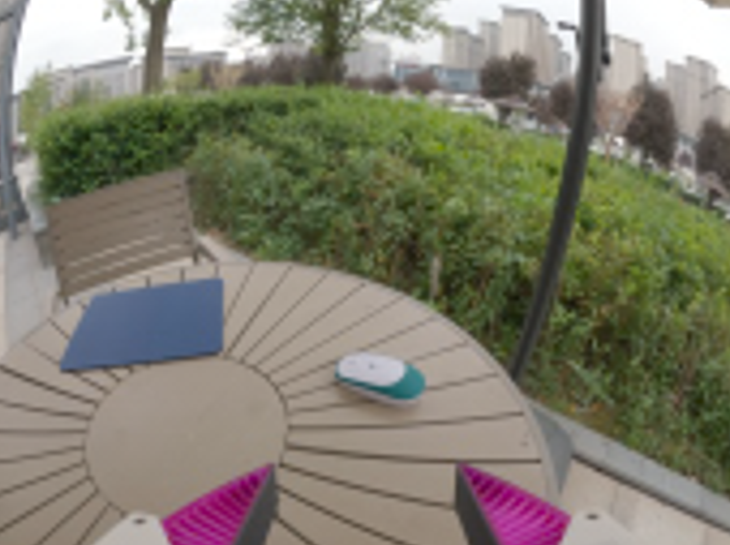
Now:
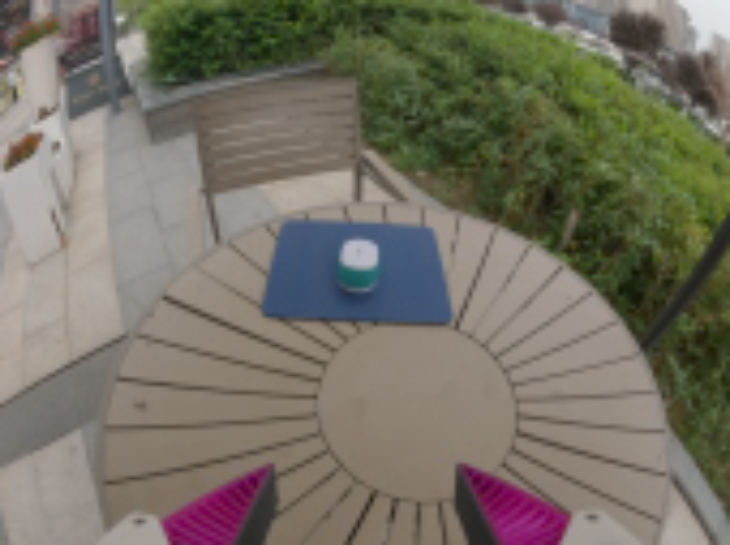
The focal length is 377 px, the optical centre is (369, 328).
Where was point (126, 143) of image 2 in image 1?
[22, 268]
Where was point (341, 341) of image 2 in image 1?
[115, 383]
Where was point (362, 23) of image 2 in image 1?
[225, 125]
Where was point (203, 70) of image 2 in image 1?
[84, 189]
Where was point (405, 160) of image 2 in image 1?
[269, 253]
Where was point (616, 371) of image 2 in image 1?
[430, 364]
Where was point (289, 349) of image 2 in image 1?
[73, 395]
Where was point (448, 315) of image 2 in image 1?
[220, 346]
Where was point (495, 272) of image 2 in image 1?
[282, 301]
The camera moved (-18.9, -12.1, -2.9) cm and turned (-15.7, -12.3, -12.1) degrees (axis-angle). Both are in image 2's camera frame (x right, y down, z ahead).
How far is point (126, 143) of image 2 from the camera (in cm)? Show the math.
Match in image 1: (22, 268)
Lens distortion: too large to triangulate
Depth by eye: about 226.3 cm
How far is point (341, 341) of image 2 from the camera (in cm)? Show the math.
Match in image 1: (115, 383)
Lens distortion: too large to triangulate
Depth by eye: about 47.1 cm
